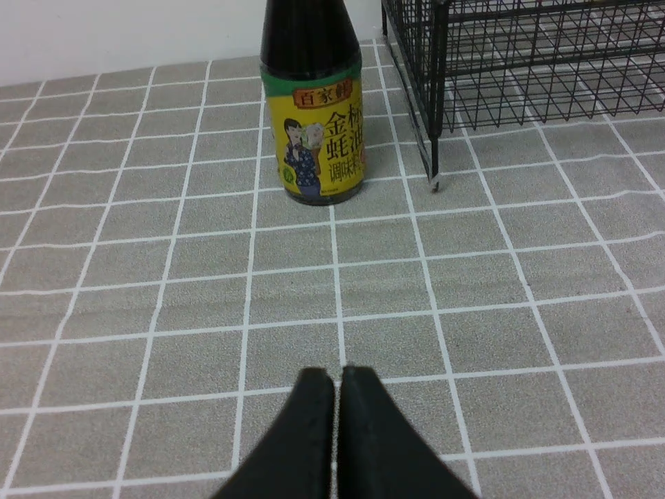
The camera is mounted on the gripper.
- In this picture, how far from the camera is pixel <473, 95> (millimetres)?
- 474 millimetres
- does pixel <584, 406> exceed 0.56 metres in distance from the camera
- nope
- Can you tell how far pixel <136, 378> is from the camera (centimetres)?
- 30.0 centimetres
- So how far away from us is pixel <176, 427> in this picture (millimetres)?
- 278 millimetres
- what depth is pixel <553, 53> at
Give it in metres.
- 0.513 metres
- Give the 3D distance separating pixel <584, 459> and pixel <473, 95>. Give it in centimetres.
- 29.8 centimetres
